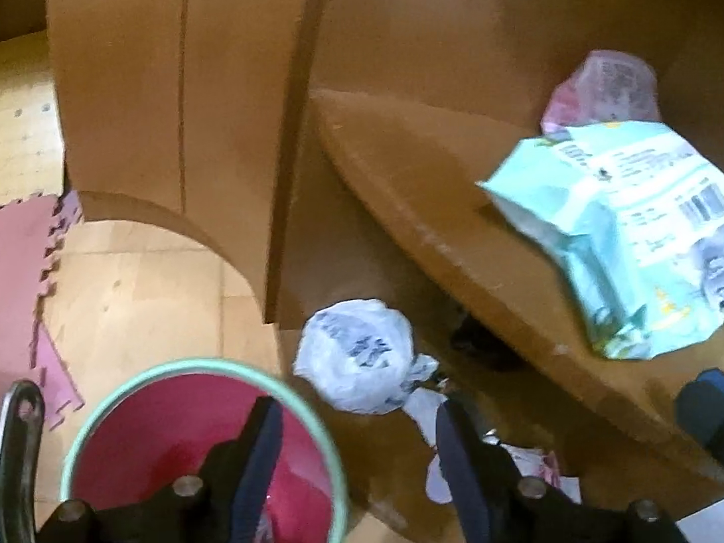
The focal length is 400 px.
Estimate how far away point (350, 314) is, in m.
0.514
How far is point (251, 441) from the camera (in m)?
0.096
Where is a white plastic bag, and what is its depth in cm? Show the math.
Location: (356, 348)
Edge pixels: (315, 312), (406, 399)
Apparent size = √((406 - 315)² + (399 - 312)²) = 126 px
Real size ≈ 16.2 cm
Depth = focal length × real size / apparent size = 400 × 16.2 / 126 = 51.4 cm
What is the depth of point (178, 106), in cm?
50.1
